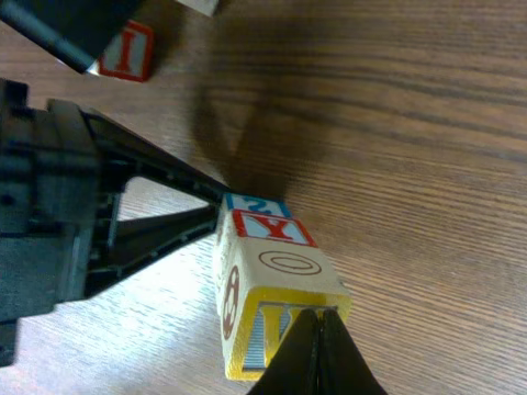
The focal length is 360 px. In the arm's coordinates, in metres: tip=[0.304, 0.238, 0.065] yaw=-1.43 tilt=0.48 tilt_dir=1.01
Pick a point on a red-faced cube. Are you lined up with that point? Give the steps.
Red-faced cube: at (124, 60)
Going straight down, the gripper lands at: (376, 253)
Error right in the image ≈ -0.130 m
Error up in the image ≈ 0.093 m
Image right, in the arm's axes = (cos(yaw), sin(yaw)) = (cos(-1.43), sin(-1.43)) = (0.140, -0.990)
Image up, in the arm's axes = (-sin(yaw), cos(yaw)) = (0.990, 0.140)
Move = error right × image right + error up × image up = -0.130 × (0.140, -0.990) + 0.093 × (0.990, 0.140) = (0.074, 0.142) m
Goal = tip + move = (0.304, 0.238) + (0.074, 0.142) = (0.378, 0.380) m
Distance to move = √(0.074² + 0.142²) = 0.160 m
Lined up (within 0.02 m)? 0.160 ≥ 0.02, so no
